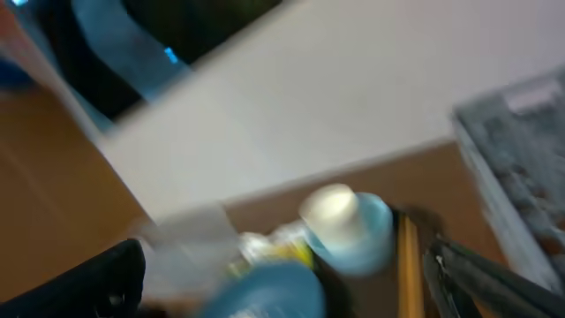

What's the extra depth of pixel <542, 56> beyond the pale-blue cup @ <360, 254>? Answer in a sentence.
Pixel <542, 56> sits deeper in the scene than the pale-blue cup @ <360, 254>, by 9.6cm.
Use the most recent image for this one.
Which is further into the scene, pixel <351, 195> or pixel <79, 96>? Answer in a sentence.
Ranking pixel <351, 195> and pixel <79, 96> by depth, the farther comes out as pixel <79, 96>.
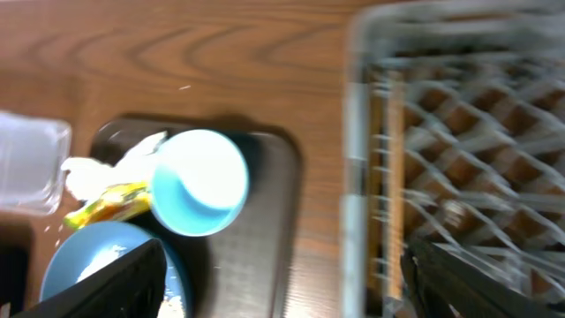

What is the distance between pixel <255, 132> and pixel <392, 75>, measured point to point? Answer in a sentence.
Going straight from pixel <255, 132> to pixel <392, 75> covers 17.4cm.
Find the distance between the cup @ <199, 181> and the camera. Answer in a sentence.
Seen from the camera, the cup @ <199, 181> lies at a depth of 35.9cm.
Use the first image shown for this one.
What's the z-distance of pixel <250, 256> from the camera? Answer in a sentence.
Measured from the camera, pixel <250, 256> is 45.9cm away.
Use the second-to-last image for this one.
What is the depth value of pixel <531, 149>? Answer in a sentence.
The camera's distance to pixel <531, 149> comes out to 38.5cm.
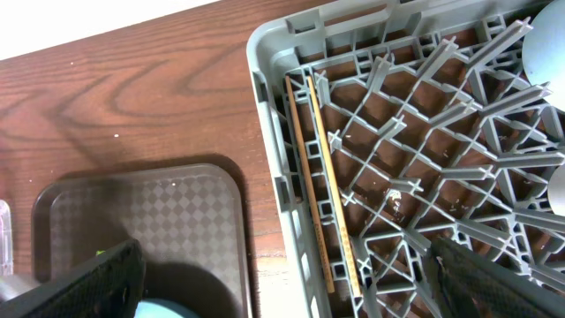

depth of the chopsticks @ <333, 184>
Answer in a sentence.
The camera sees the chopsticks @ <333, 184> at a depth of 30.4cm.
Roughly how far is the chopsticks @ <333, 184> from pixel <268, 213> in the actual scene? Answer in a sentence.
The Euclidean distance from the chopsticks @ <333, 184> to pixel <268, 213> measures 8.7cm.
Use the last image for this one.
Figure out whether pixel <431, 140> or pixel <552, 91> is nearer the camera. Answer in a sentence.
Weighing pixel <552, 91> against pixel <431, 140> for camera distance, the nearer is pixel <552, 91>.
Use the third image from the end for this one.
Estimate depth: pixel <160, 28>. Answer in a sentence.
Pixel <160, 28> lies at roughly 75.9cm from the camera.
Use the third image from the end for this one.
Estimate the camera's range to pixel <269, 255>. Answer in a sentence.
Looking through the camera, pixel <269, 255> is about 44.5cm away.
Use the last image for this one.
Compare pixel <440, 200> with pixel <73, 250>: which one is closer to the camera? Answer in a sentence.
The nearer to the camera, of pixel <440, 200> and pixel <73, 250>, is pixel <440, 200>.
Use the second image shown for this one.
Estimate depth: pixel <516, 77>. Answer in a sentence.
Measured from the camera, pixel <516, 77> is 29.4cm away.
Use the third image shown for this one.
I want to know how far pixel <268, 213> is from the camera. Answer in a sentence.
Pixel <268, 213> sits 34.0cm from the camera.
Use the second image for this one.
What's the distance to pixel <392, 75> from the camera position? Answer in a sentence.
The estimated depth of pixel <392, 75> from the camera is 32.0cm.
